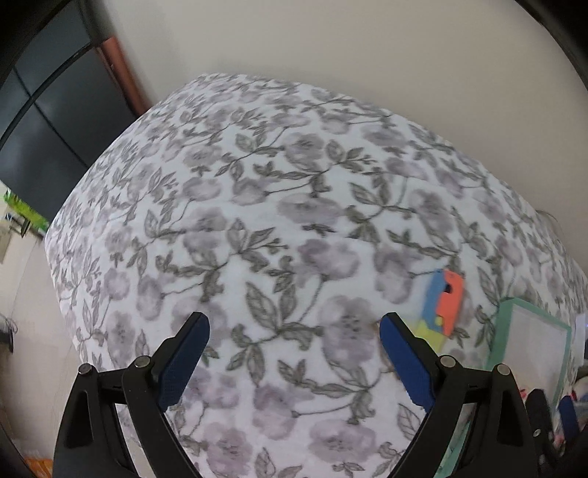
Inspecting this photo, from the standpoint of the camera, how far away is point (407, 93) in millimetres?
310

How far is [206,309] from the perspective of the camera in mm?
237

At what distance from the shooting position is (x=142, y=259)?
27.0cm

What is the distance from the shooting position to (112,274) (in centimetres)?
26.5

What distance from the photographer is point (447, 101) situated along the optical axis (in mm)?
267

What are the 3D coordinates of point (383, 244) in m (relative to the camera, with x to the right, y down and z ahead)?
(0.106, -0.010, 0.249)

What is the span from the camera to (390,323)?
0.104 m

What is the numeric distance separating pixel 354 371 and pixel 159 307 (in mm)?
239

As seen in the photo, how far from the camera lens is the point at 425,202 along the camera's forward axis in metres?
0.266

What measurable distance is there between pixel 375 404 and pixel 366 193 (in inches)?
9.94

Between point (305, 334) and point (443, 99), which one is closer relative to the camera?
point (305, 334)

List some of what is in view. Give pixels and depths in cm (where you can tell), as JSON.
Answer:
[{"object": "floral bedspread", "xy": [279, 206], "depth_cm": 27.6}, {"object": "green-rimmed box", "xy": [500, 331]}]

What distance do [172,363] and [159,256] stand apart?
0.791 feet

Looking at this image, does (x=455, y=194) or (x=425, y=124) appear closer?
(x=455, y=194)

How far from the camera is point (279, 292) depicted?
0.239m

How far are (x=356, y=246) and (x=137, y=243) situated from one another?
30.7 cm

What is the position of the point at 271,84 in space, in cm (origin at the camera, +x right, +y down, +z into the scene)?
(-4.9, -39.3, 41.7)

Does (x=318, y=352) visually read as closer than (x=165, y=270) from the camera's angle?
Yes
